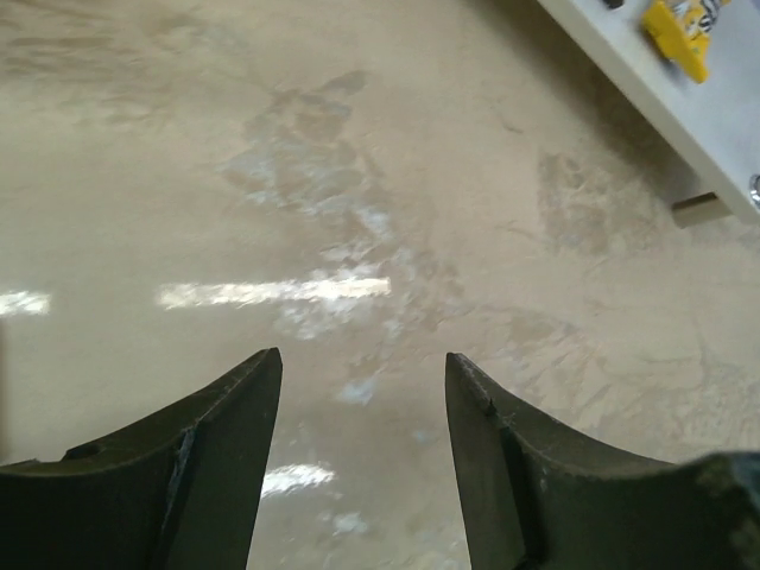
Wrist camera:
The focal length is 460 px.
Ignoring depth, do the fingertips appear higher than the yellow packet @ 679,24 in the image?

No

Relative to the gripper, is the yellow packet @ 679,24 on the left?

No

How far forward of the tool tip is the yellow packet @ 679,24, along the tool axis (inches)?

10.2

